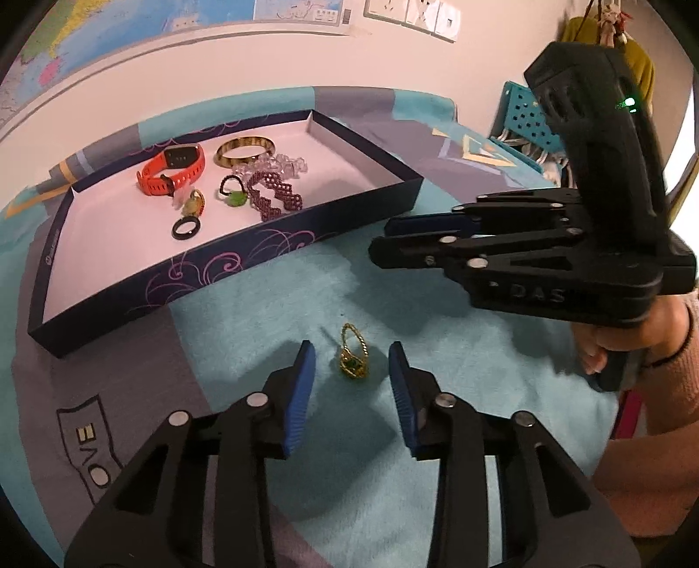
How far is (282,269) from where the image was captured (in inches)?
6.24

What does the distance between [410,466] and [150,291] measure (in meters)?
0.157

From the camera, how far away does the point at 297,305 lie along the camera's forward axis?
145 mm

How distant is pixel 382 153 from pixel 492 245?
0.158m

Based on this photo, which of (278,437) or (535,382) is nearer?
(278,437)

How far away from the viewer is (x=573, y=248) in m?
0.078

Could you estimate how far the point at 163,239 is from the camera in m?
0.156

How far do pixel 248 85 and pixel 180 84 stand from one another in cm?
9.8

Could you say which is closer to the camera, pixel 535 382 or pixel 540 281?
pixel 540 281

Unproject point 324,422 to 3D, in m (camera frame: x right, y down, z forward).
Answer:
(-0.012, 0.063, 0.108)

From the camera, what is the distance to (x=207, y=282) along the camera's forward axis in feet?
0.459

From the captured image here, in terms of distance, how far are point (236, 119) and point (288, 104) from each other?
8.0cm

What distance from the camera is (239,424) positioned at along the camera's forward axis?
0.063 m

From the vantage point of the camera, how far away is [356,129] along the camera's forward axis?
312mm

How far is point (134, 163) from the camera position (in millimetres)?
187

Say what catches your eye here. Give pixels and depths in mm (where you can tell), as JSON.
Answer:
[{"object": "pink sleeve", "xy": [673, 397]}, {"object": "green stone", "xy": [353, 358], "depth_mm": 130}]

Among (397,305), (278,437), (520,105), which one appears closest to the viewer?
(278,437)

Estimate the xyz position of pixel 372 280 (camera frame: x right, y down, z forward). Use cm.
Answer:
(1.3, -0.1, 16.3)
